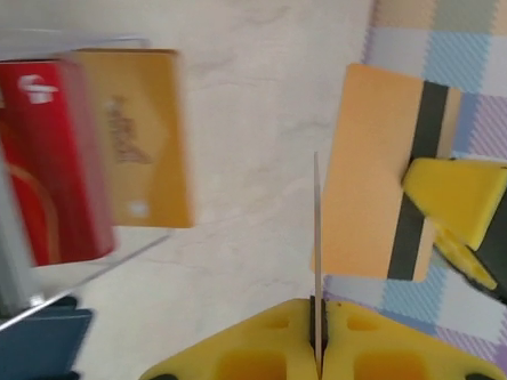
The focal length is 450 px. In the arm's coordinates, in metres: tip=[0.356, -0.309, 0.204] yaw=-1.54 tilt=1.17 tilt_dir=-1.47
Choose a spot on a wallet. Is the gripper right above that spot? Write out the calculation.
Wallet: at (13, 366)
Going straight down, the gripper lands: left of the picture
Error right in the picture ≈ 0.027 m
Error up in the picture ≈ -0.110 m
Picture right, in the arm's axes = (cos(yaw), sin(yaw)) = (cos(-1.54), sin(-1.54)) = (0.031, -1.000)
Picture up, in the arm's axes = (-sin(yaw), cos(yaw)) = (1.000, 0.031)
Move = error right × picture right + error up × picture up = 0.027 × (0.031, -1.000) + (-0.110) × (1.000, 0.031) = (-0.109, -0.030) m
New position = tip + move = (0.356, -0.309) + (-0.109, -0.030) = (0.247, -0.339) m
Distance to move = √((-0.109)² + (-0.030)²) = 0.113 m
Lined up (within 0.02 m)? 0.113 ≥ 0.02, so no
